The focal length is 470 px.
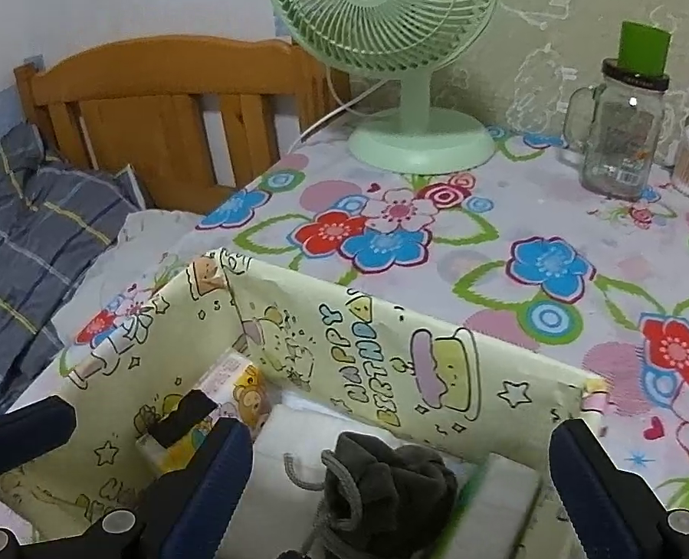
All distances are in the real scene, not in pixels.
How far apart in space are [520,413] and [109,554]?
0.162 metres

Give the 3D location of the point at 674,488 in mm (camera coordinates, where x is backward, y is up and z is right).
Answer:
(-200, -119, 184)

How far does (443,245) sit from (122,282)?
0.372 m

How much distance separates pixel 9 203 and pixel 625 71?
113.4cm

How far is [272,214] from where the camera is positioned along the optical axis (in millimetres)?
454

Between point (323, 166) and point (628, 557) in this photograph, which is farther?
point (323, 166)

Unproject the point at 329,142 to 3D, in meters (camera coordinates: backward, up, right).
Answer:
(-0.580, 0.173, -0.022)

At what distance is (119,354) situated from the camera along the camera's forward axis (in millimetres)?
195

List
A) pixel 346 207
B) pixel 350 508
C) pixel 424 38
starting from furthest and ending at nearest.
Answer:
pixel 346 207, pixel 424 38, pixel 350 508

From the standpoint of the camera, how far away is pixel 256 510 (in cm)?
19.3

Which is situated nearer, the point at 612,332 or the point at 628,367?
the point at 628,367

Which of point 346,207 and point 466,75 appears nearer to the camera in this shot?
point 346,207

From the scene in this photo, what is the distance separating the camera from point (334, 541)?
157 millimetres

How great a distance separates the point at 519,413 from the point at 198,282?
0.161 meters

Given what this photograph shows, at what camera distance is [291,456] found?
0.212m

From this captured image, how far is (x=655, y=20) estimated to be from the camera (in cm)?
41.1

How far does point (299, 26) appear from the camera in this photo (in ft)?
1.367

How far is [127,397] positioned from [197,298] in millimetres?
60

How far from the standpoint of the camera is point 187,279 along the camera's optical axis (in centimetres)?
22.4

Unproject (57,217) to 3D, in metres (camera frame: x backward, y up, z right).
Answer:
(-0.806, 0.128, -0.572)

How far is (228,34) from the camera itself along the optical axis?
0.688 metres

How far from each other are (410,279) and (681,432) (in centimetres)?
22.6

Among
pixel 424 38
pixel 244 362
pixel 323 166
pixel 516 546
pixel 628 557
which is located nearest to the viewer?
pixel 628 557
